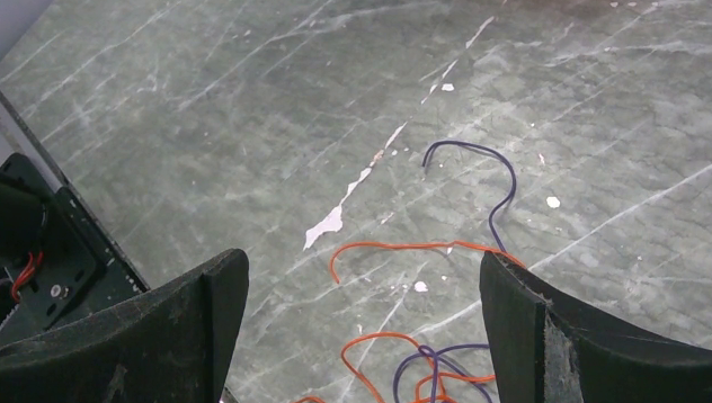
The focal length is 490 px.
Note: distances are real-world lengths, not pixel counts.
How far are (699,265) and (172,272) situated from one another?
1.149 feet

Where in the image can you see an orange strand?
[402, 247]

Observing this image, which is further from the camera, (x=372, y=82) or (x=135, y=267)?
(x=135, y=267)

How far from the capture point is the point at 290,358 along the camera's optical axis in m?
0.320

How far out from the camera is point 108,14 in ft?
1.797

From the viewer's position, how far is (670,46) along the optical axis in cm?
29.0

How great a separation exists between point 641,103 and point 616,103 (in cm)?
1.4

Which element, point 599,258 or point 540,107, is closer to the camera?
point 599,258

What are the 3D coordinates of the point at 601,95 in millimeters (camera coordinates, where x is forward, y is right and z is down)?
(297, 154, -67)

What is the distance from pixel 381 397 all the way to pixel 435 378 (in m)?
0.035

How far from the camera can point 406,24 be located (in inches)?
14.91

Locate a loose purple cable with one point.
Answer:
(513, 173)

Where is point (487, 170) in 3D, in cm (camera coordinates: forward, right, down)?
(31.0, 8.4, -2.0)

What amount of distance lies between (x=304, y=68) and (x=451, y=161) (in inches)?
6.17

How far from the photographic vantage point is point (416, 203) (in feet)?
1.058

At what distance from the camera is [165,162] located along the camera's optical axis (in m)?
0.431

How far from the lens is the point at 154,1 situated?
0.521 m

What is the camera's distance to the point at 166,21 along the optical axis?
0.501 meters

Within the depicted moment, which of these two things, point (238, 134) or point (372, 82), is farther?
point (238, 134)
